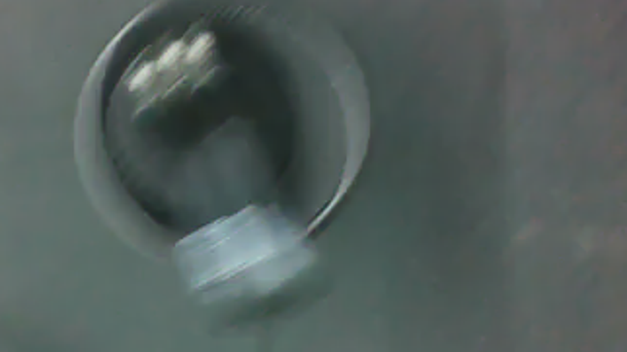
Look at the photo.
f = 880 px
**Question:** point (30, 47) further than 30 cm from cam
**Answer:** yes

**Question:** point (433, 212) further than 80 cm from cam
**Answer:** no

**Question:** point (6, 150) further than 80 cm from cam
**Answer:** no

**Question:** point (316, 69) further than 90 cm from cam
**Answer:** no

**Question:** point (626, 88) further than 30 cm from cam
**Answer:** yes

